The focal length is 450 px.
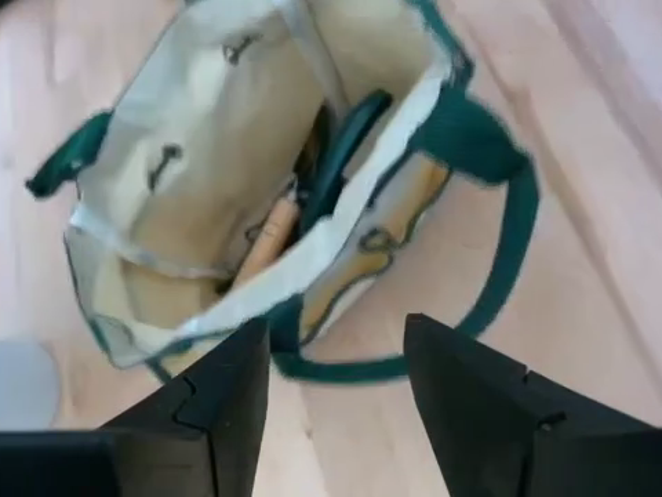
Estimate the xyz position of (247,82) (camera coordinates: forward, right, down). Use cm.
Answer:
(23.7, -4.5, -8.9)

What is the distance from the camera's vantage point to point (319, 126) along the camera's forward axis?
0.942 ft

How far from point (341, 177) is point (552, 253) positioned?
0.131m

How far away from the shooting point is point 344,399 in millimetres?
282

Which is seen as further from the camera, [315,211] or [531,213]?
[315,211]

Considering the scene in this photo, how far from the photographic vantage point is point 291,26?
0.761ft

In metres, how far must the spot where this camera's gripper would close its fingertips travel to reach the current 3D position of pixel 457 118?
0.096

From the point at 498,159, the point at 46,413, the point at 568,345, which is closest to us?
the point at 498,159

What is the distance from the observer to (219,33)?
21.6 cm

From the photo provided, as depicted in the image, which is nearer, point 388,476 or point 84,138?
point 84,138

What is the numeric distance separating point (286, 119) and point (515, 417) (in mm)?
234

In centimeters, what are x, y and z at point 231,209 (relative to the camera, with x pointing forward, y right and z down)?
(27.6, -6.3, -2.5)

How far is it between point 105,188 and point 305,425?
18.7 cm

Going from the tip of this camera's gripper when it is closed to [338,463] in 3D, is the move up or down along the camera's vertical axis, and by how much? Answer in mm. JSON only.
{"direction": "down", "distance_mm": 111}

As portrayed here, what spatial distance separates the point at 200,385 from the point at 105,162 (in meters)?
0.162

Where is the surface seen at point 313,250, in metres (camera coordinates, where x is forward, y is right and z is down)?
(0.172, -0.007, 0.001)

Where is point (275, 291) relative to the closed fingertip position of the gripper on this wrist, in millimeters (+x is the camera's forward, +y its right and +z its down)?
(59, -22, -4)

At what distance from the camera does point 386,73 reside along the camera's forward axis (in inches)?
9.81

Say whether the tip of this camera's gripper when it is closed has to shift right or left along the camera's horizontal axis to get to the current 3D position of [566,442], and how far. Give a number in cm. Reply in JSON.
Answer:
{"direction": "right", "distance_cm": 2.7}

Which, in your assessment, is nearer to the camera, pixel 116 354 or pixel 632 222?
pixel 116 354

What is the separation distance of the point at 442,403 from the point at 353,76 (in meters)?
0.221

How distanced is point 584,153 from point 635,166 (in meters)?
0.027

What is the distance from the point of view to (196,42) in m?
0.215

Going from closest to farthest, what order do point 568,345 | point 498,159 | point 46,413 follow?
point 498,159 → point 568,345 → point 46,413

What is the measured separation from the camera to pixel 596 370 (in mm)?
252

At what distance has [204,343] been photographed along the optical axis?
17.6 cm

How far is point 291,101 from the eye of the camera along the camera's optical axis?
0.263 m
